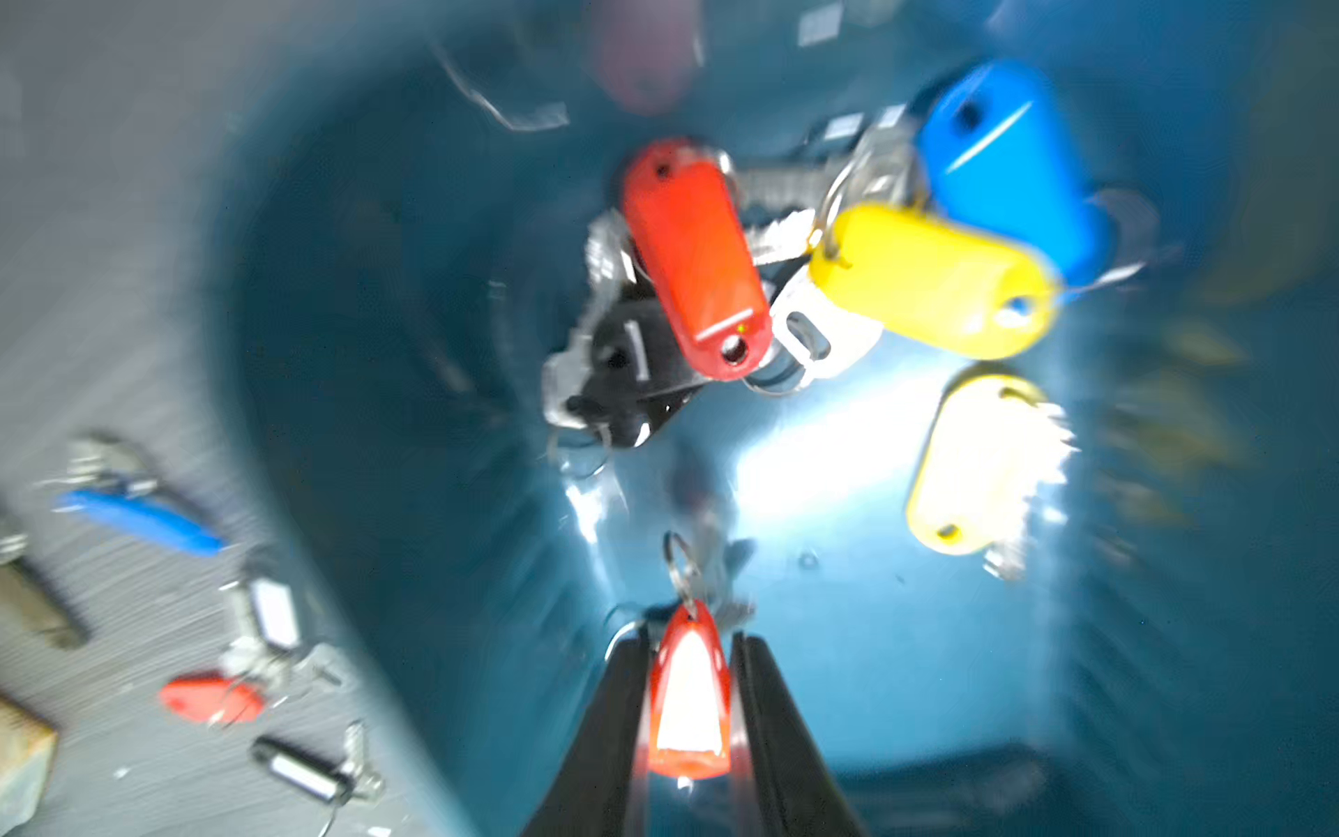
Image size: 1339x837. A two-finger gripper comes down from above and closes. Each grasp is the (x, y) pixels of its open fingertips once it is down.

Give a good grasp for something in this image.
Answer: [[616, 298], [799, 209]]

